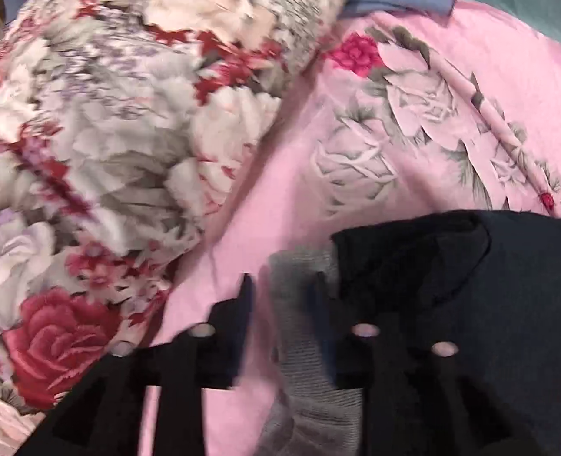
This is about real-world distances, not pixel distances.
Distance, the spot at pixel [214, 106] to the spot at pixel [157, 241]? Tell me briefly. It's about 7.0 centimeters.
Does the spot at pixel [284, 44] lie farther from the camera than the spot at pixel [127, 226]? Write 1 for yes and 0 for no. 1
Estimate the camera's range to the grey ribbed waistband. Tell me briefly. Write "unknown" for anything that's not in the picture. Maybe 12.8 centimeters.
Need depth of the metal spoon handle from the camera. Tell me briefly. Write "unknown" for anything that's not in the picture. unknown
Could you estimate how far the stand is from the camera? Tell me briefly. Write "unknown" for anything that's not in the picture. unknown
